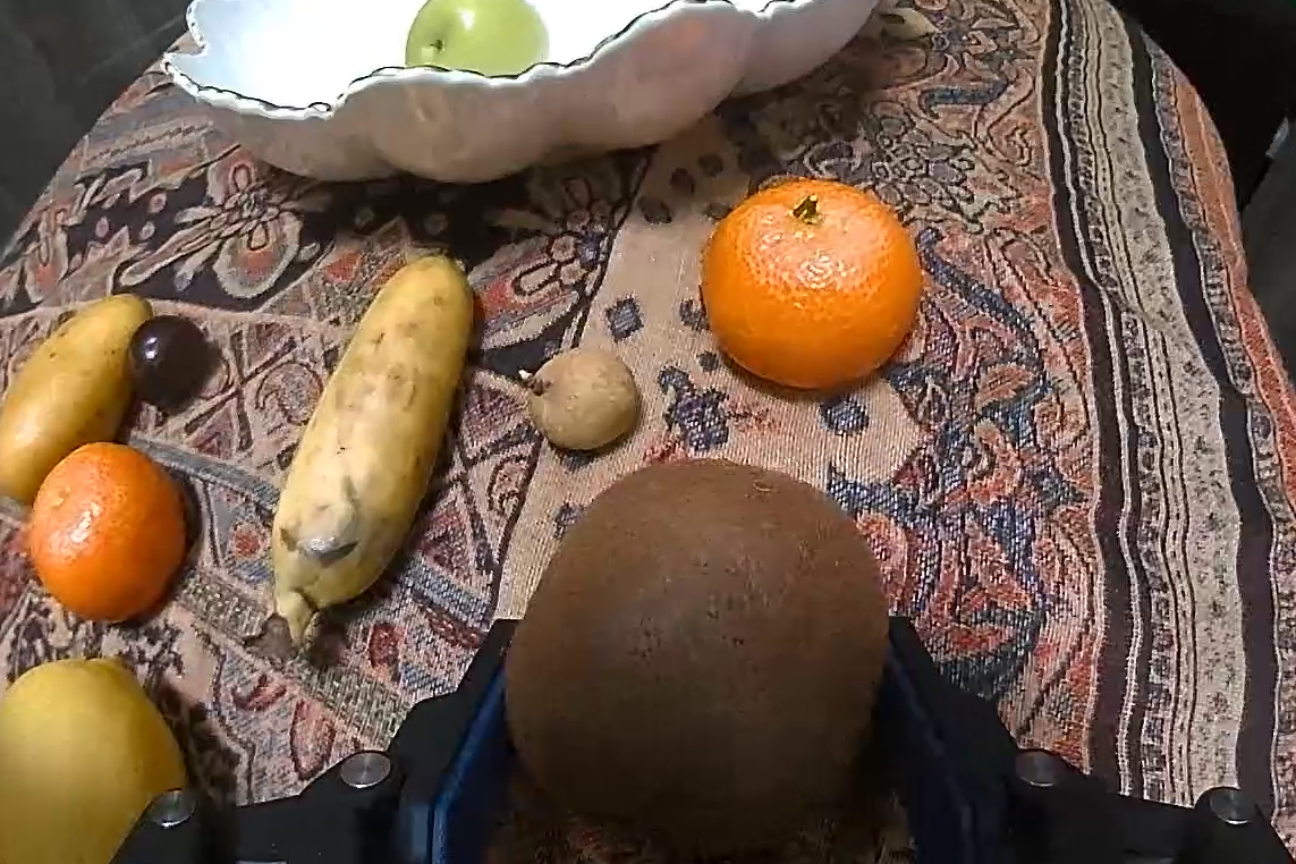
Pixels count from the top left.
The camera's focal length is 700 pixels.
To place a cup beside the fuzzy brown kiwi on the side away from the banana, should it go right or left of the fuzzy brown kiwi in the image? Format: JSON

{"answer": "right"}

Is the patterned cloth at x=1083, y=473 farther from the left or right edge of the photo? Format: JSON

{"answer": "left"}

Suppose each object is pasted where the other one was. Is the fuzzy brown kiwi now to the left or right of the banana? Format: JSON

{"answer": "left"}

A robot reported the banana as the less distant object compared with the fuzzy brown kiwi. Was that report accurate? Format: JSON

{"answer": "no"}

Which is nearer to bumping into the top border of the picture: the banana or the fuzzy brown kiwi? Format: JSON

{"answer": "the banana"}

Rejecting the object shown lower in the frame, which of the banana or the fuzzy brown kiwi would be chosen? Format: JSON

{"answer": "the banana"}

